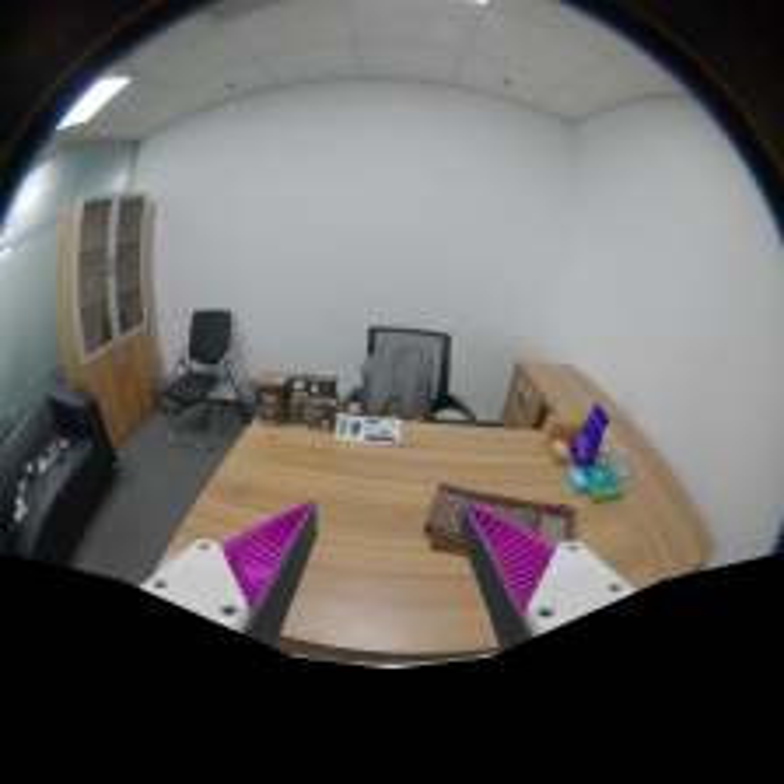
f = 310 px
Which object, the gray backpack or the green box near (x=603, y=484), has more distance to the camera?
gray backpack

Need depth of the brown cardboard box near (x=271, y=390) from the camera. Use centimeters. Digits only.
84.9

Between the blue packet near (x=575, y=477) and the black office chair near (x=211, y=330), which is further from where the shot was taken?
black office chair

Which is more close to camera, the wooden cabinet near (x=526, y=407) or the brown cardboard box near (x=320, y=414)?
brown cardboard box

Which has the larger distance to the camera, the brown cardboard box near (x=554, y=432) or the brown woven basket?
brown cardboard box

